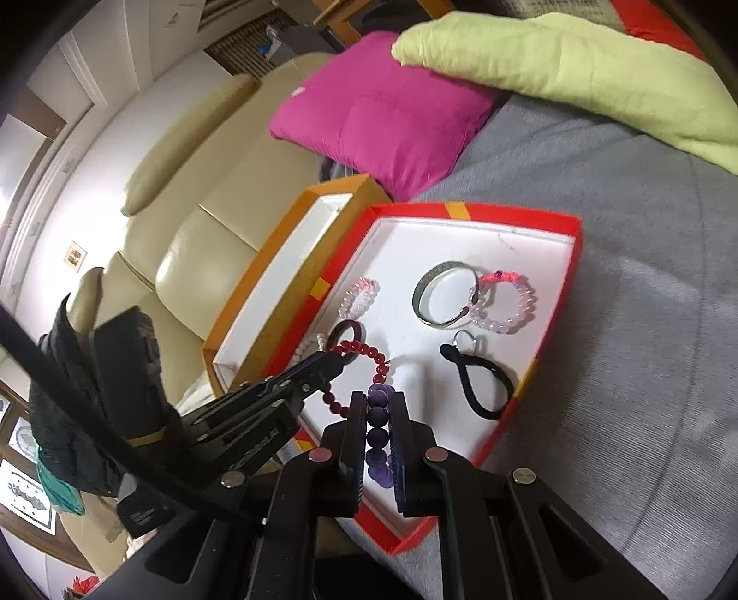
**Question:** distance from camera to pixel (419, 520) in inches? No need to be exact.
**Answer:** about 6 inches

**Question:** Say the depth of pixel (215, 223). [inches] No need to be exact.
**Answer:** about 19 inches

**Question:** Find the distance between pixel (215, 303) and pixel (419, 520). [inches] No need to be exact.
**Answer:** about 21 inches

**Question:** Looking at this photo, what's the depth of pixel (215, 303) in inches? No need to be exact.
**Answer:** about 20 inches

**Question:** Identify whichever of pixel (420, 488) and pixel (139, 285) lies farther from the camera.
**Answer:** pixel (139, 285)

